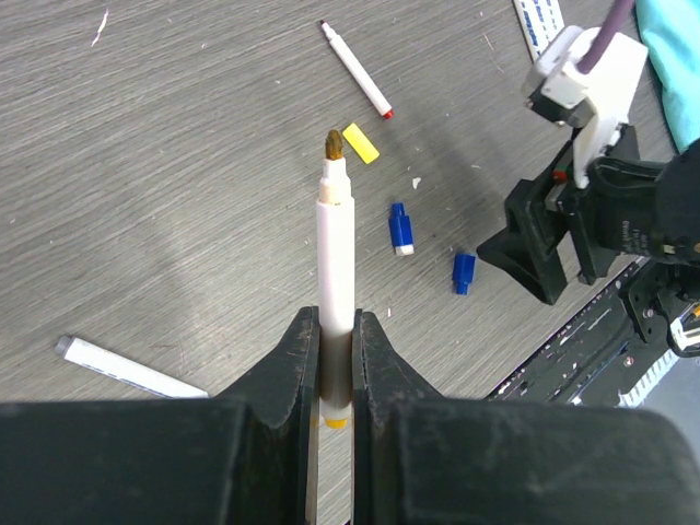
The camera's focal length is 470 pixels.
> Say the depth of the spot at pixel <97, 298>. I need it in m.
I'd estimate 0.278 m.
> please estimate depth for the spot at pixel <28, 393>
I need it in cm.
Roughly 26.1 cm from the viewpoint.
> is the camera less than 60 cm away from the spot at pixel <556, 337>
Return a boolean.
true
